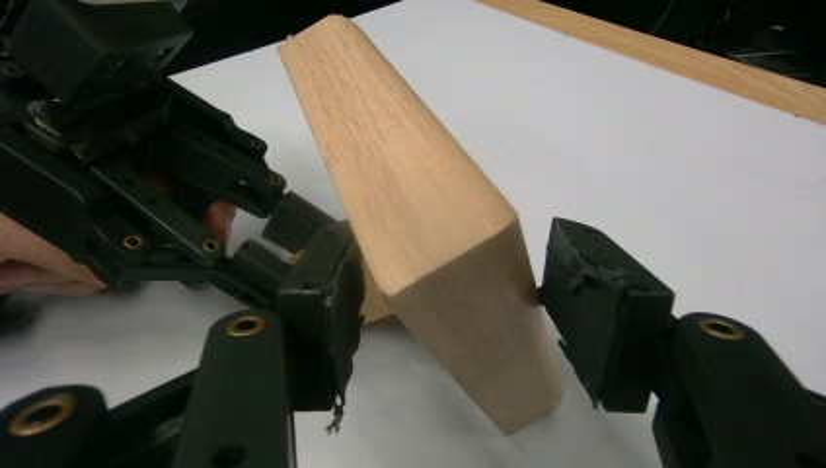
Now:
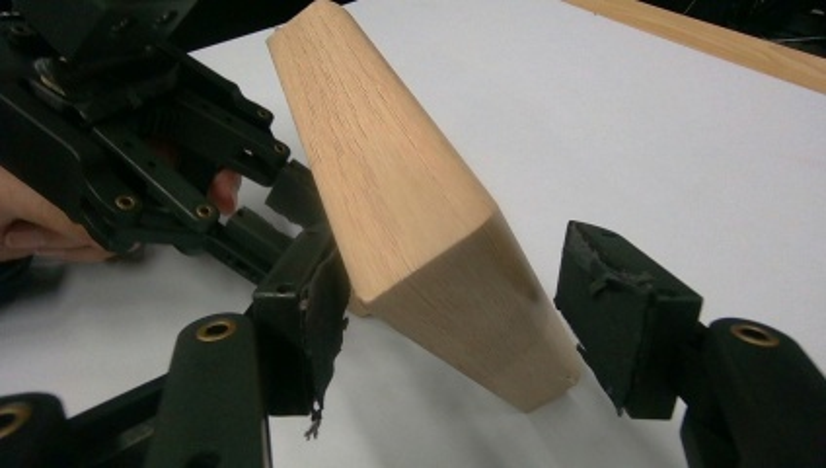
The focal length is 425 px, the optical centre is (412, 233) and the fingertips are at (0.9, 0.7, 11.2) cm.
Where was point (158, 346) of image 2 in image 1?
[159, 374]
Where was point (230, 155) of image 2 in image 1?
[225, 186]
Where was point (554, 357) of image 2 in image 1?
[542, 375]
